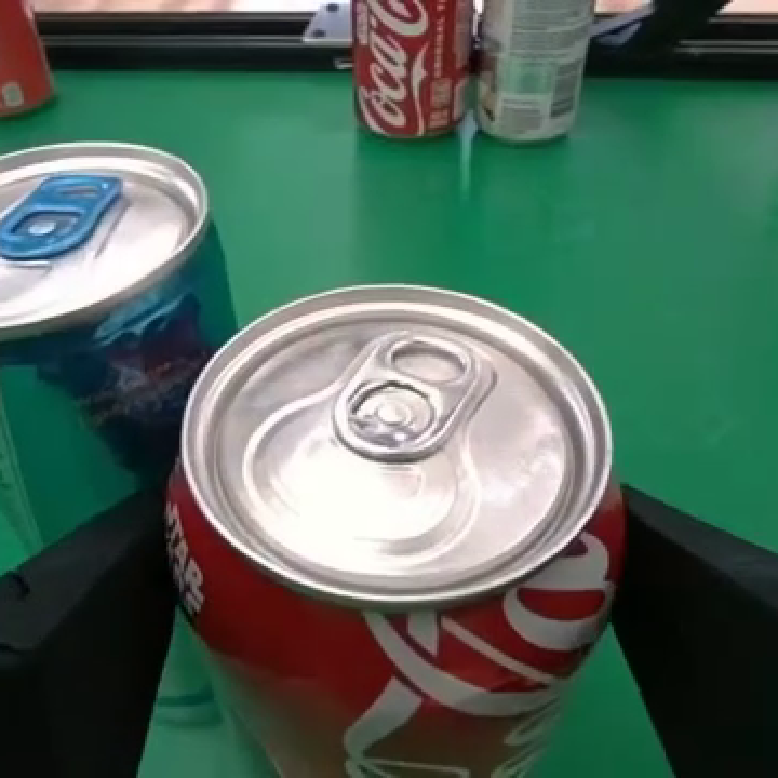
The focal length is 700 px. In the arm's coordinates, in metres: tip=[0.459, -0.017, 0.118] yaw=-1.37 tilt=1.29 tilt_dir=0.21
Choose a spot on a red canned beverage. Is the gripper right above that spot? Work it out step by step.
Red canned beverage: pixel (396, 508)
Spot straight below the gripper: (388, 518)
Offset right in the image: about -0.001 m
Offset up in the image: about -0.019 m
Image right, in the arm's axes = (cos(yaw), sin(yaw)) = (cos(-1.37), sin(-1.37)) = (0.199, -0.980)
Image up, in the arm's axes = (-sin(yaw), cos(yaw)) = (0.980, 0.199)
Move = offset right * image right + offset up * image up = -0.001 * (0.199, -0.980) + (-0.019) * (0.980, 0.199) = (-0.019, -0.003) m
Goal = tip + move = (0.459, -0.017) + (-0.019, -0.003) = (0.440, -0.020) m
Length of the move = sqrt((-0.019)^2 + (-0.003)^2) = 0.019 m
Lined up (within 0.02 m)? 0.019 < 0.02, so yes
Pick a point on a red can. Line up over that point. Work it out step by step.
Red can: pixel (411, 50)
Spot straight below the gripper: (388, 518)
Offset right in the image: about 0.035 m
Offset up in the image: about 0.327 m
Image right, in the arm's axes = (cos(yaw), sin(yaw)) = (cos(-1.37), sin(-1.37)) = (0.199, -0.980)
Image up, in the arm's axes = (-sin(yaw), cos(yaw)) = (0.980, 0.199)
Move = offset right * image right + offset up * image up = 0.035 * (0.199, -0.980) + 0.327 * (0.980, 0.199) = (0.327, 0.031) m
Goal = tip + move = (0.459, -0.017) + (0.327, 0.031) = (0.786, 0.014) m
Length of the move = sqrt(0.327^2 + 0.031^2) = 0.328 m
Lined up before moving (within 0.02 m)? 0.328 >= 0.02, so no
